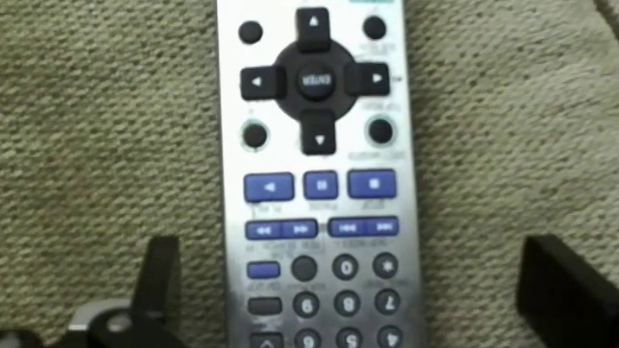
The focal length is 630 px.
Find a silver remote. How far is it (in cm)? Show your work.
Position in the image: (323, 275)
Opposite edges: (221, 134), (409, 127)
Size in pixels = √((409 − 221)² + (134 − 127)²) = 188 px
Real size ≈ 4.9 cm
Depth = focal length × real size / size in pixels = 630 × 4.9 / 188 = 16.4 cm
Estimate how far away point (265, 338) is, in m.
0.157
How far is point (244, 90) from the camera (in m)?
0.163
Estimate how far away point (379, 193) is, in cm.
16.0
